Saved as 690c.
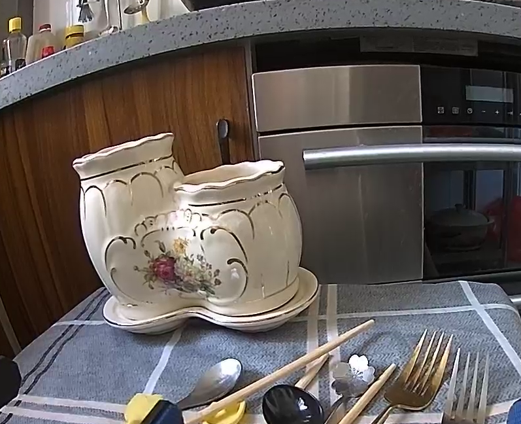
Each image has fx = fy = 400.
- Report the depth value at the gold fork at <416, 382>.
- It's 8.1 inches away.
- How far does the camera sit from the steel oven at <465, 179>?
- I'd estimate 18.6 inches.
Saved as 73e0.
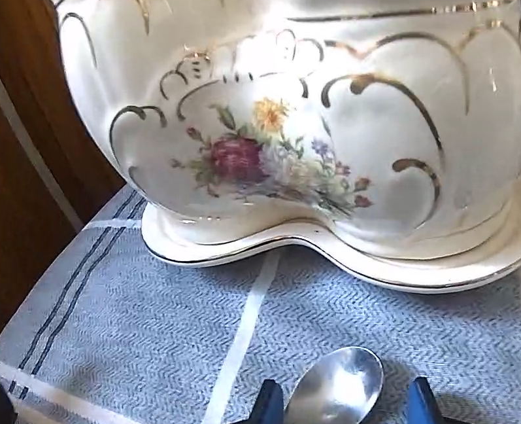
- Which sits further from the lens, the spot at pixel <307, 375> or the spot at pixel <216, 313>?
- The spot at pixel <216, 313> is further.
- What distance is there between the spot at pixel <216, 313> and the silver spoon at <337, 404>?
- Around 2.8 inches, point to point.
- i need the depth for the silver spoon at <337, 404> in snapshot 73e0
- Maybe 4.6 inches.
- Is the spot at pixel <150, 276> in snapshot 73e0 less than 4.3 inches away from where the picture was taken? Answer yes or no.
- no
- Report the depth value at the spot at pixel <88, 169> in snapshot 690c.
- Somewhere near 11.0 inches.
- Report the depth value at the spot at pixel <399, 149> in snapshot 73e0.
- I'd say 3.7 inches.
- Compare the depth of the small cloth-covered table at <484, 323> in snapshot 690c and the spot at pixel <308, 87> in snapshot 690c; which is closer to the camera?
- The closer one is the small cloth-covered table at <484, 323> in snapshot 690c.
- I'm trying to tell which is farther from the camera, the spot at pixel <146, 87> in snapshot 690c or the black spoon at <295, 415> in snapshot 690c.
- The spot at pixel <146, 87> in snapshot 690c, it's more distant.
